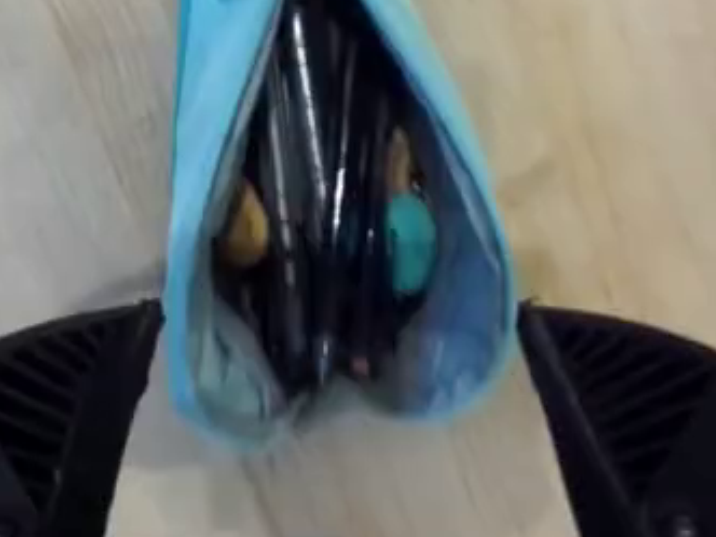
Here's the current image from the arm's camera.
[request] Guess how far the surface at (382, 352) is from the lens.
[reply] ~314 millimetres
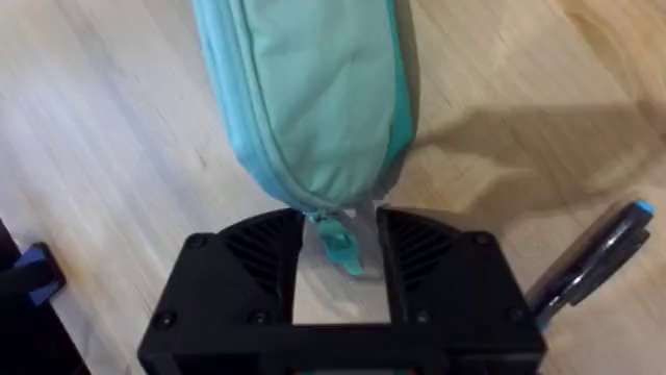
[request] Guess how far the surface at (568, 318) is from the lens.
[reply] ~189 millimetres
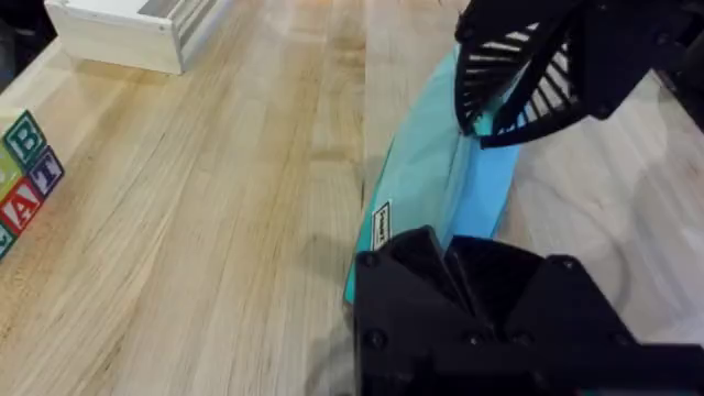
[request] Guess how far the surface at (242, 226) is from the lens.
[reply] ~294 millimetres
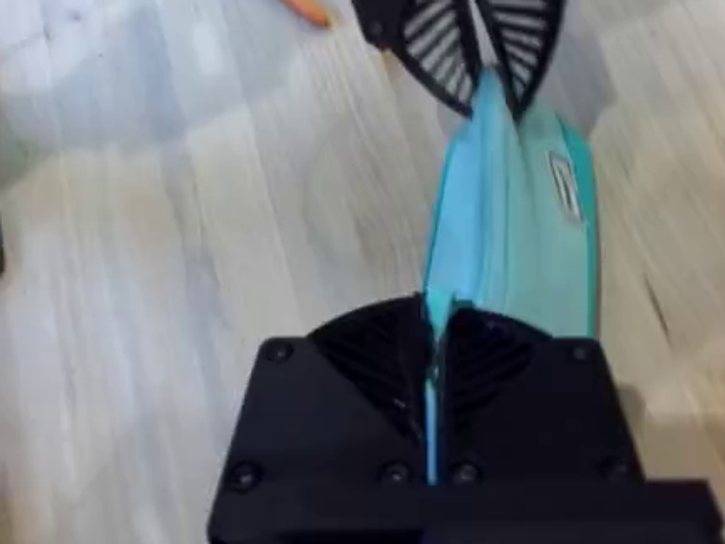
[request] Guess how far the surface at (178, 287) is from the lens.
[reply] ~386 millimetres
